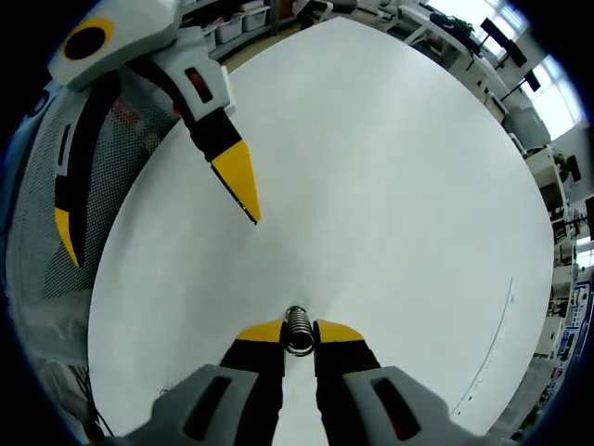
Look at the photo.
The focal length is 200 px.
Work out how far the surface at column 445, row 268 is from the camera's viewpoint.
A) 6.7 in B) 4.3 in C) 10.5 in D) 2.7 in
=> A) 6.7 in
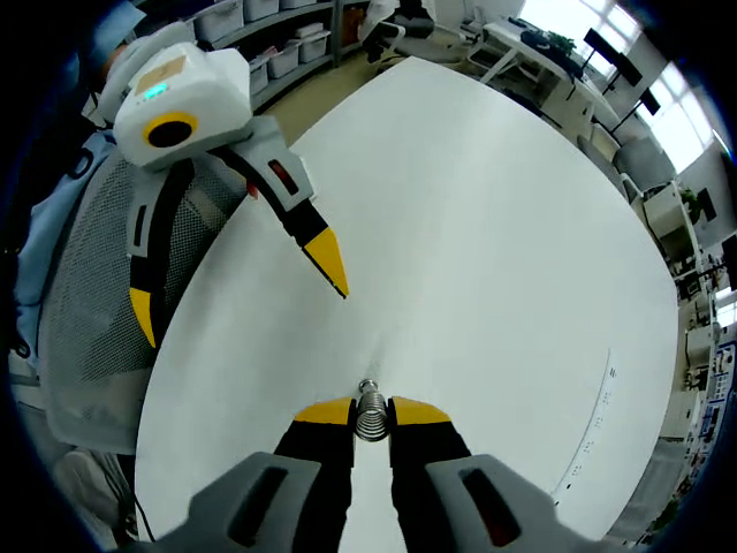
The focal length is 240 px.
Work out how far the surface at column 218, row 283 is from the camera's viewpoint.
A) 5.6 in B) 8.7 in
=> B) 8.7 in
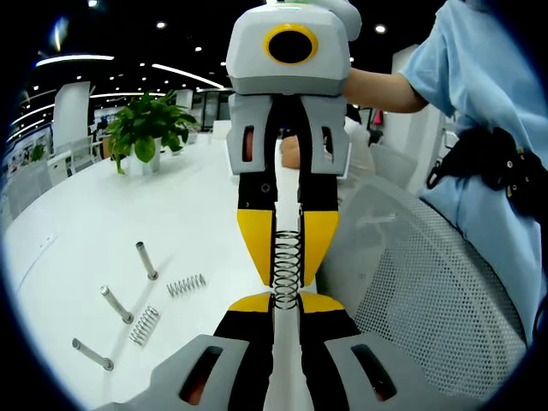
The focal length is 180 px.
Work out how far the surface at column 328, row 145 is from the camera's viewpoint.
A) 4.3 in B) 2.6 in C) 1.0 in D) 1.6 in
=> A) 4.3 in
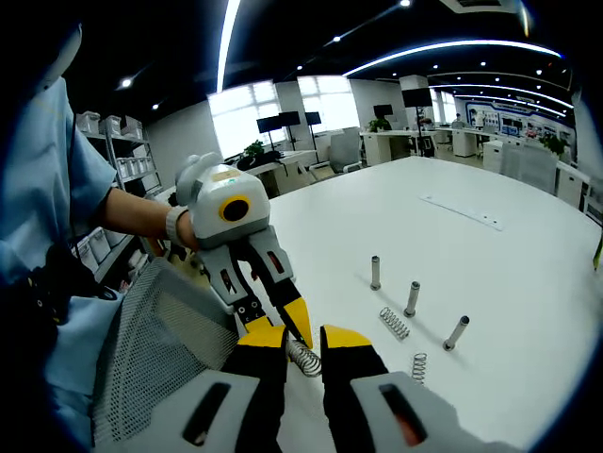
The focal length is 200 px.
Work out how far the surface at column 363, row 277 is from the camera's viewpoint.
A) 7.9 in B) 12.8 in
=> B) 12.8 in
